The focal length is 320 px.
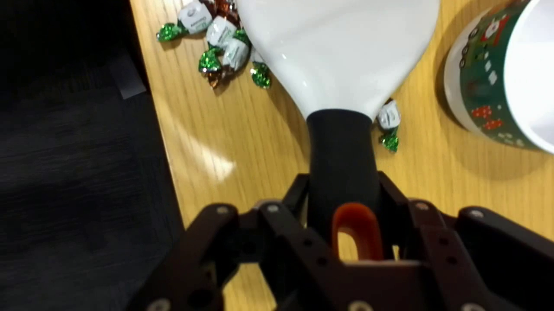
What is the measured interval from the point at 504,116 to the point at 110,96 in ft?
3.314

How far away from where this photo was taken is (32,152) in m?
0.964

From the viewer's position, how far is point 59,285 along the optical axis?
103.6 cm

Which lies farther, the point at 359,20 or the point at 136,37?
the point at 136,37

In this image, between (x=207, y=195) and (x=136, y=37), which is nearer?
(x=207, y=195)

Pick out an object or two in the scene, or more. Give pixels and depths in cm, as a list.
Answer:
- single sweet (388, 115): 26.9 cm

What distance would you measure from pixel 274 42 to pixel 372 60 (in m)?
0.055

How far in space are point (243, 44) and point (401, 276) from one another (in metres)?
0.212

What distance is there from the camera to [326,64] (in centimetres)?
17.3

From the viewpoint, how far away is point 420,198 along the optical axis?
301mm

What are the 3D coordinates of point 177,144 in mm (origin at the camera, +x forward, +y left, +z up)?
(272, 87, 11)

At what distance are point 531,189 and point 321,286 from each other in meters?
0.335

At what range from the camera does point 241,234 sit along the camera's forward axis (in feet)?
0.361

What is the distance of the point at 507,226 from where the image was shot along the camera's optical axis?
0.363 ft

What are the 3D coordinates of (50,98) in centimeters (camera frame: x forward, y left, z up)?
(94.6, 68.2, 17.4)

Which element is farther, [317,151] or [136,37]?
[136,37]

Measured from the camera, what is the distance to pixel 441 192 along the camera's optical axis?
0.302 m

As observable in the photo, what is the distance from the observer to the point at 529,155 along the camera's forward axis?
12.06 inches
